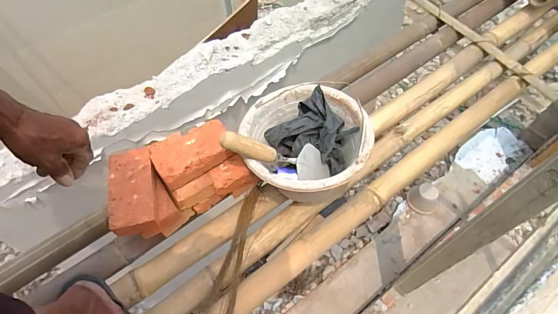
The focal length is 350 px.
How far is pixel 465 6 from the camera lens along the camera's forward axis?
1189 mm

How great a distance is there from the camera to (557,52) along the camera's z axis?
1.05 metres

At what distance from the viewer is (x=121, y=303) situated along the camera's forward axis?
677 mm

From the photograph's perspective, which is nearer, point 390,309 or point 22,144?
point 22,144

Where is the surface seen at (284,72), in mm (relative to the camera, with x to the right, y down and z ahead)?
(23, -356, 1458)

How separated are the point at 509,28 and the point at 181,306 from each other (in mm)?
1167

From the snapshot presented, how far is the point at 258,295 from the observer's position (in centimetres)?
68.3

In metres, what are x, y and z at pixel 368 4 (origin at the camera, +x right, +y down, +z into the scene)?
(0.378, -0.647, 1.468)

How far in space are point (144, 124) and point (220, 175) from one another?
57.7 cm

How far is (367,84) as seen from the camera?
3.265 feet

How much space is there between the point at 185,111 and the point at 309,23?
0.61 m

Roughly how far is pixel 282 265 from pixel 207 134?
30.8 cm

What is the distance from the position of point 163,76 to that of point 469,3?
3.546 feet

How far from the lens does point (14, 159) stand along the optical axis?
1.01 metres

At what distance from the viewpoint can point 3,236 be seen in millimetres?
1126

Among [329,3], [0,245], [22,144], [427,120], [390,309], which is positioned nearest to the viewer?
[22,144]

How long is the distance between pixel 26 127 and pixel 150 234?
336 mm

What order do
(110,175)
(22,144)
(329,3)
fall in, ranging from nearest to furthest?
(22,144) < (110,175) < (329,3)

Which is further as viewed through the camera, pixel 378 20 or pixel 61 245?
pixel 378 20

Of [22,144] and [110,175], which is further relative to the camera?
[110,175]

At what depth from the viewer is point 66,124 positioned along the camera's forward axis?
1.475ft

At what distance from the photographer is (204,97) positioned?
1244mm

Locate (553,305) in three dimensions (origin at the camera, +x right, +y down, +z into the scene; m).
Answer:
(0.321, 0.174, 0.406)
